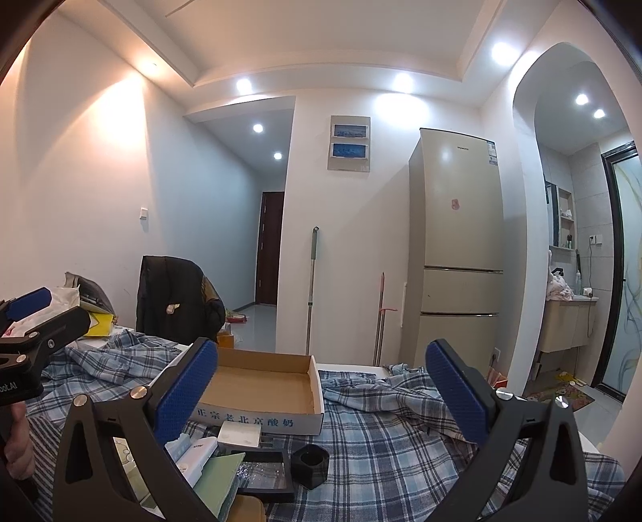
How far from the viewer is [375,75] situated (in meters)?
1.51

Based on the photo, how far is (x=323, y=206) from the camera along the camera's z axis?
177.7 centimetres

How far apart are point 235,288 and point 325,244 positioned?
8.193 feet

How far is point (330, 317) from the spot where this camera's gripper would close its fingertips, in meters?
1.66

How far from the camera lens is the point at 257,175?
428.5 cm

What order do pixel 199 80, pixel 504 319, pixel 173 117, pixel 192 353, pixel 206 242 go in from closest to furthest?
pixel 192 353, pixel 504 319, pixel 199 80, pixel 173 117, pixel 206 242

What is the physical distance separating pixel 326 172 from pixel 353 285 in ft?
2.85

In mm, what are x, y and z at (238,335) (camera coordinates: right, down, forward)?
(-957, 793, 2724)

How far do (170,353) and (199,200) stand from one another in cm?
266.3

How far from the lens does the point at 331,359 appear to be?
1.75 meters

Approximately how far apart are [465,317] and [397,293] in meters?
0.58

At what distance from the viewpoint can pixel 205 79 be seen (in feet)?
5.10

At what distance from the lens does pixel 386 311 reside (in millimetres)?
1698

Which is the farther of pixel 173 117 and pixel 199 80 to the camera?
pixel 173 117

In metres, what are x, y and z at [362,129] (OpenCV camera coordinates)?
(0.335, -1.101, 1.717)

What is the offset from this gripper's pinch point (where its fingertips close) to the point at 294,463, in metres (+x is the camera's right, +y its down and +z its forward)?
(-0.025, 0.152, 0.053)

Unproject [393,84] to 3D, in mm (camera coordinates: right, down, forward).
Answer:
(623, -1546, 1588)

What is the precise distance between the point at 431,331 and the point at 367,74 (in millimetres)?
1945

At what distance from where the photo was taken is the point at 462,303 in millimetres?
1185

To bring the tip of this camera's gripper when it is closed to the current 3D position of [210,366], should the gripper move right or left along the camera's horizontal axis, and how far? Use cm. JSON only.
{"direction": "left", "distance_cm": 4.8}

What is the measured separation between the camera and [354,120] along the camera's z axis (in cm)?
172.4

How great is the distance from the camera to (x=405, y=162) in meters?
1.68

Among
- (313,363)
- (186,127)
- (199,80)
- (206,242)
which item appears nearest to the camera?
(313,363)

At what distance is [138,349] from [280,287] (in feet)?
4.72

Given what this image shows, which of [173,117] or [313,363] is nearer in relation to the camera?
[313,363]

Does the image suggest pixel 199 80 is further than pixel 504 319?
Yes

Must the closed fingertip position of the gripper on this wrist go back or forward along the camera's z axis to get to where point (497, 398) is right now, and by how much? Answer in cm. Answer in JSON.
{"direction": "back", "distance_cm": 7.2}
